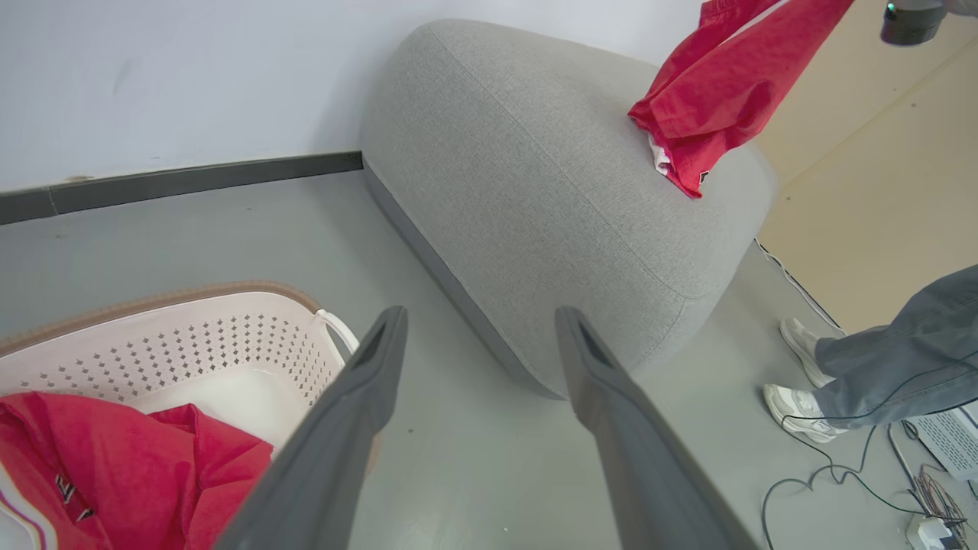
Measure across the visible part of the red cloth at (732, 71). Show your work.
True span ≈ 13.2 cm
Endpoints: (686, 38), (778, 103)
Apparent span = √((778 − 686)² + (103 − 38)²) = 113 px
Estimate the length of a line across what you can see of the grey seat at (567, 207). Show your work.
True span ≈ 53.0 cm
Endpoints: (389, 63), (704, 319)
Apparent span = √((704 − 389)² + (319 − 63)²) = 406 px
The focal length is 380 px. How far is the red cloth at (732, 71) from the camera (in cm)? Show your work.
Depth = focal length × true span / apparent span = 380 × 13.2 / 113 = 44.4 cm
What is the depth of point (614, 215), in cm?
41.2
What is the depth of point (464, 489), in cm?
48.7
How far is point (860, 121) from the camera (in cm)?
125.6
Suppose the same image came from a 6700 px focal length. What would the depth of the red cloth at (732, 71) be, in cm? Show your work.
Depth = focal length × true span / apparent span = 6700 × 13.2 / 113 = 782.7 cm
